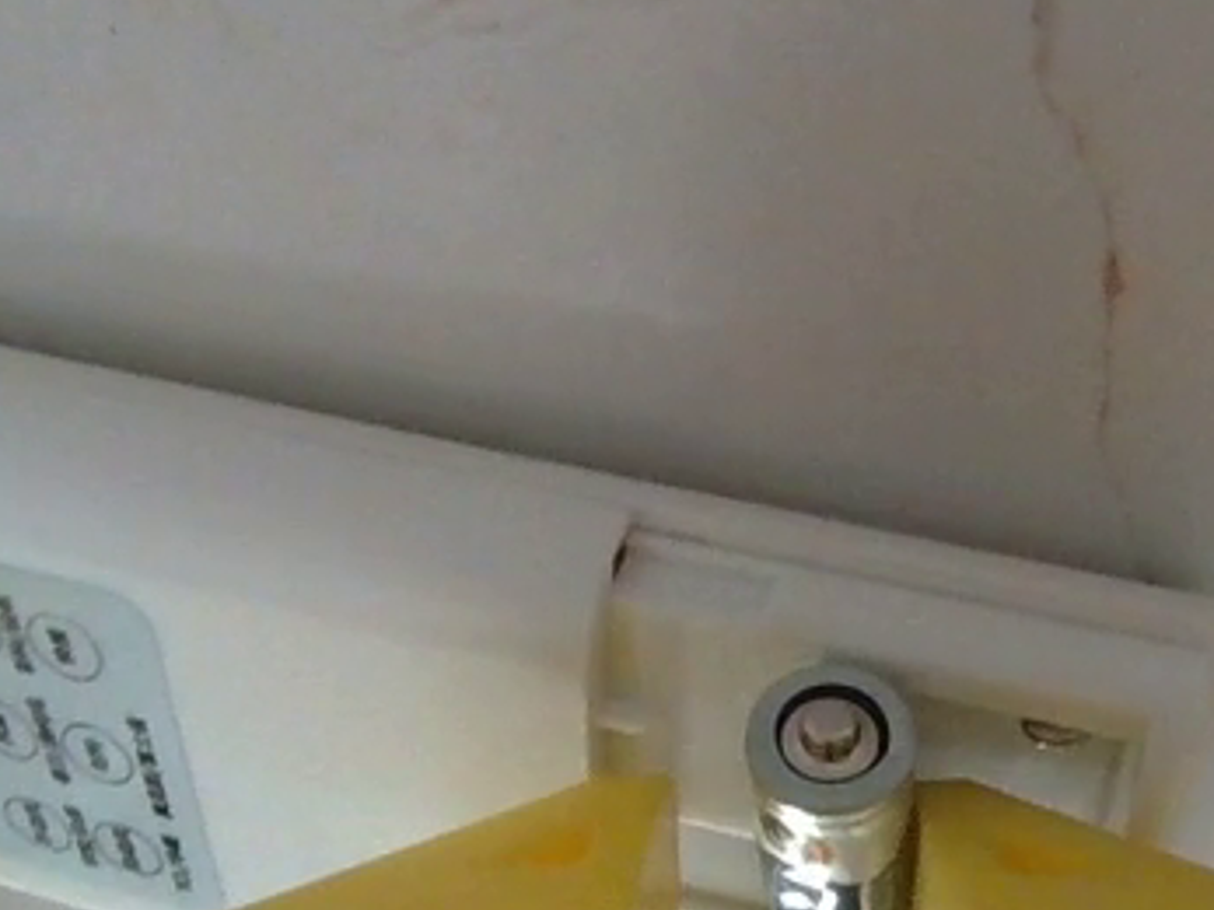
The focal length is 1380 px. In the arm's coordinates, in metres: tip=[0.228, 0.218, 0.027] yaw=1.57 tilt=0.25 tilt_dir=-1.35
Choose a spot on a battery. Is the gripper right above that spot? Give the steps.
Battery: pixel (830, 743)
Going straight down, the gripper lands at: (793, 841)
Offset right in the picture ≈ 0.004 m
Offset up in the picture ≈ 0.014 m
Picture right, in the arm's axes = (cos(yaw), sin(yaw)) = (cos(1.57), sin(1.57)) = (0.001, 1.000)
Picture up, in the arm's axes = (-sin(yaw), cos(yaw)) = (-1.000, 0.001)
Move = offset right · picture right + offset up · picture up = 0.004 · (0.001, 1.000) + 0.014 · (-1.000, 0.001) = (-0.014, 0.004) m
Target = tip + move = (0.228, 0.218) + (-0.014, 0.004) = (0.214, 0.222) m
Distance to move = √((-0.014)² + 0.004²) = 0.015 m
Lined up (within 0.02 m)? 0.015 < 0.02, so yes
